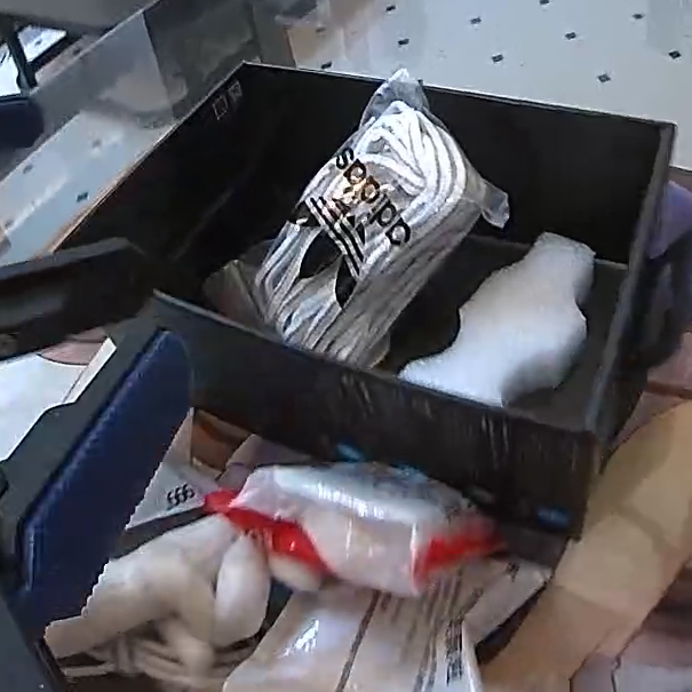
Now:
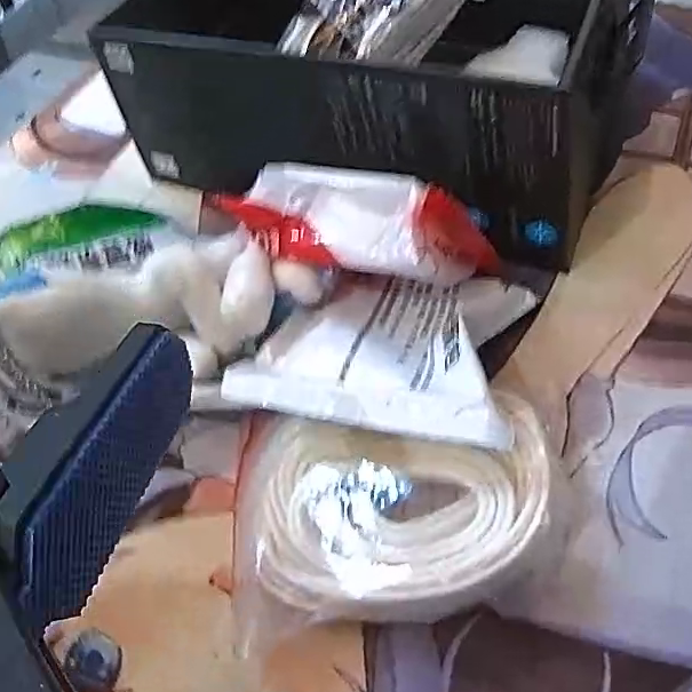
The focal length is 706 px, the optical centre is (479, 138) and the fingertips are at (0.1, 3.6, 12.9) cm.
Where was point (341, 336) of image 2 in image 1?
[339, 634]
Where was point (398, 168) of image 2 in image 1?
[398, 456]
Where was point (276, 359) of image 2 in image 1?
[273, 657]
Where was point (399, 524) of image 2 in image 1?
out of view
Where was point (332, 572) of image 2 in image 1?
out of view
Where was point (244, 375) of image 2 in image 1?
[241, 679]
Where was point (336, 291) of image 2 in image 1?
[335, 574]
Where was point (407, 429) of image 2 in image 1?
out of view
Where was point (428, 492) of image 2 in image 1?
out of view
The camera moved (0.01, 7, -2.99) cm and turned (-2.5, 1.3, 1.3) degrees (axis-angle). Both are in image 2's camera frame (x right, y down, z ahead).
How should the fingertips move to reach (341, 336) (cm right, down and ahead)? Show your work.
Match in image 1: (339, 634)
Lens distortion: too large to triangulate
Estimated depth ≈ 18.3 cm
Right of the camera ≈ -3.7 cm
Down from the camera ≈ 5.4 cm
Offset = (right, down, depth) - fingertips = (-3.7, 5.4, 18.3) - (0.1, 3.6, 12.9) = (-3.8, 1.8, 5.4) cm
Between the fingers? no
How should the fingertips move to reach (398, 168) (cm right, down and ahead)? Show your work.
Match in image 1: (398, 456)
Lens distortion: too large to triangulate
Estimated depth ≈ 21.5 cm
Right of the camera = (x - centre x) * depth / focal length = (398 - 479) * 21.5 / 706 = -2.5 cm
Down from the camera = (y - centre y) * depth / focal length = (168 - 138) * 21.5 / 706 = 0.9 cm
Offset = (right, down, depth) - fingertips = (-2.5, 0.9, 21.5) - (0.1, 3.6, 12.9) = (-2.6, -2.7, 8.6) cm
Between the fingers? no
